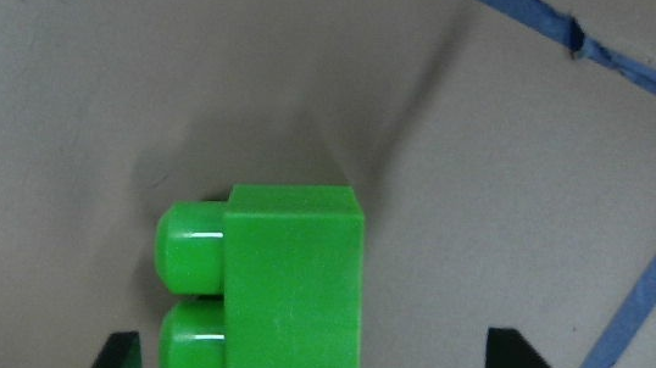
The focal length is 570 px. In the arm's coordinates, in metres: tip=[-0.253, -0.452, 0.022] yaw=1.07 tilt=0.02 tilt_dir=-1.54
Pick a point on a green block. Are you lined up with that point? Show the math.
Green block: pixel (278, 249)
Where the gripper would land: (310, 344)
Error right in the image ≈ -0.008 m
Error up in the image ≈ 0.031 m
Image right, in the arm's axes = (cos(yaw), sin(yaw)) = (cos(1.07), sin(1.07)) = (0.480, 0.877)
Image up, in the arm's axes = (-sin(yaw), cos(yaw)) = (-0.877, 0.480)
Move = error right × image right + error up × image up = -0.008 × (0.480, 0.877) + 0.031 × (-0.877, 0.480) = (-0.031, 0.008) m
New position = tip + move = (-0.253, -0.452) + (-0.031, 0.008) = (-0.284, -0.444) m
Distance to move = √((-0.031)² + 0.008²) = 0.032 m
Lined up (within 0.02 m)? 0.032 ≥ 0.02, so no
